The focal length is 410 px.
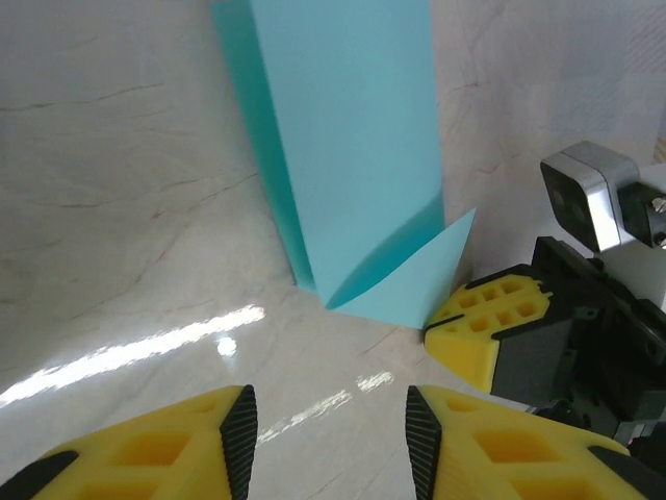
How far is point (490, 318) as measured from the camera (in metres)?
0.204

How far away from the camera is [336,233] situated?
6.21 inches

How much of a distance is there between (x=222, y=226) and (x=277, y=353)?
55 mm

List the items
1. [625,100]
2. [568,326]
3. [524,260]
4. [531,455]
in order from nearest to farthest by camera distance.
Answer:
[531,455] → [568,326] → [524,260] → [625,100]

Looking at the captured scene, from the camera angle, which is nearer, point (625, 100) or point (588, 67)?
point (588, 67)

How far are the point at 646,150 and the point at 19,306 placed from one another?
2.095 feet

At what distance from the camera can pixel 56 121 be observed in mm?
92

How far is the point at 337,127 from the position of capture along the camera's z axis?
0.484 ft

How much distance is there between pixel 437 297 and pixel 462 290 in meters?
0.025

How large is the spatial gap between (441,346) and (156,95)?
0.568 feet

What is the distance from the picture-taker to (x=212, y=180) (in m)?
0.121

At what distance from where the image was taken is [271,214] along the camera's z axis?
5.42 inches

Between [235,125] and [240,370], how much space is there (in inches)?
3.24

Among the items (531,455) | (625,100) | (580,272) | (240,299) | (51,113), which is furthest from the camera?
(625,100)

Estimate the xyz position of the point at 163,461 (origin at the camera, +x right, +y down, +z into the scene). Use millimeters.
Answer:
(-29, 37, 71)

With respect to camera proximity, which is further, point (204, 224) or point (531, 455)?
point (204, 224)

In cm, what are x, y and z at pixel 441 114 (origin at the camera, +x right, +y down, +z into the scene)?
(5.4, -6.5, 19.2)

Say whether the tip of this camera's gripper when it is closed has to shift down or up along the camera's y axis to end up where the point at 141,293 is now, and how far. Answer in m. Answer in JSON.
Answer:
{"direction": "up", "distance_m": 0.024}

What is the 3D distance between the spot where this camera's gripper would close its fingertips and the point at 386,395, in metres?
0.129

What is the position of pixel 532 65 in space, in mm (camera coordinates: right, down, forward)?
(124, -112, 244)

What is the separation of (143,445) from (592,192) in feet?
0.605

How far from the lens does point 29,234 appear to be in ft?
0.304

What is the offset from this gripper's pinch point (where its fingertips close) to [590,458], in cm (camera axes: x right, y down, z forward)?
(3.8, -0.5, -3.4)

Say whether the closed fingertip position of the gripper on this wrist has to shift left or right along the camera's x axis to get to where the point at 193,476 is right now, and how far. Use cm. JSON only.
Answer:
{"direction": "left", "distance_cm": 2.0}

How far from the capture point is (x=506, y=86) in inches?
8.96

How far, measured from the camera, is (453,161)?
0.680ft
